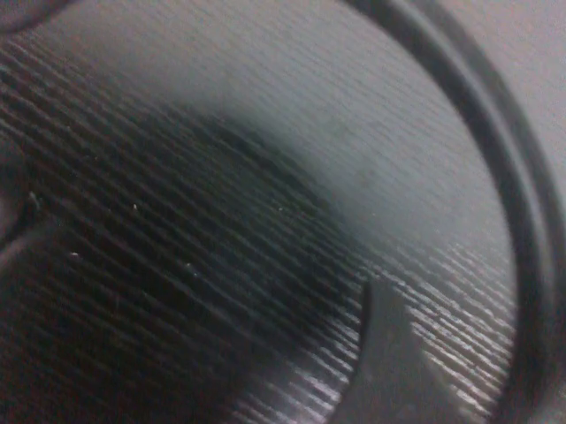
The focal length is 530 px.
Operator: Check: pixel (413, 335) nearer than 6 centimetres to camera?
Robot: Nope
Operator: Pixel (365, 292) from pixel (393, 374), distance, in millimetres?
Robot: 29 millimetres
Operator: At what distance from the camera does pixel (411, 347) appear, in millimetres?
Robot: 85 millimetres
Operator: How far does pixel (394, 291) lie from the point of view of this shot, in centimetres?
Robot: 10.5 centimetres
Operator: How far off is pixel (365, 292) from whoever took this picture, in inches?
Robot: 4.1 inches
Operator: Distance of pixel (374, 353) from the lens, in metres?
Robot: 0.082 metres
